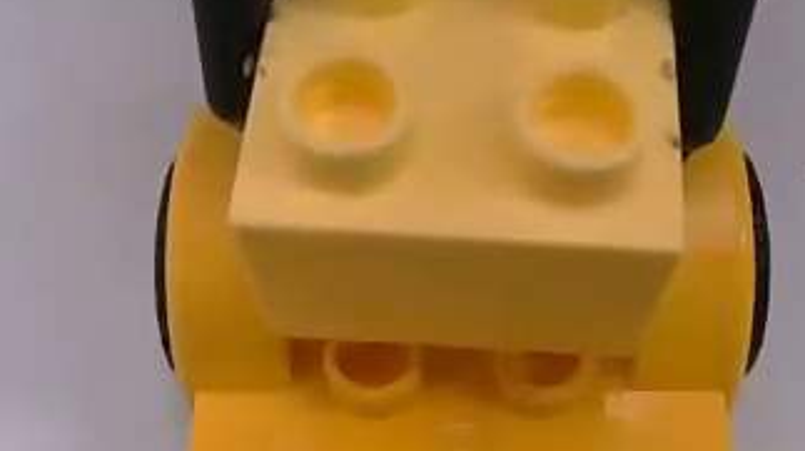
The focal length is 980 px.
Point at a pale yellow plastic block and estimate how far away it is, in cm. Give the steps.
Location: (459, 175)
Endpoints: (253, 101), (676, 125)
Size in pixels = √((676 - 253)² + (125 - 101)²) = 424 px
Actual size ≈ 3.2 cm
Distance = focal length · actual size / size in pixels = 980 · 3.2 / 424 = 7.4 cm
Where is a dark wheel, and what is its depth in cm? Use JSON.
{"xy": [758, 198], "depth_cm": 10.0}
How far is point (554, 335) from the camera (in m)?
0.079
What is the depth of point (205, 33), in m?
0.080
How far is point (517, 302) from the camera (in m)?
0.075
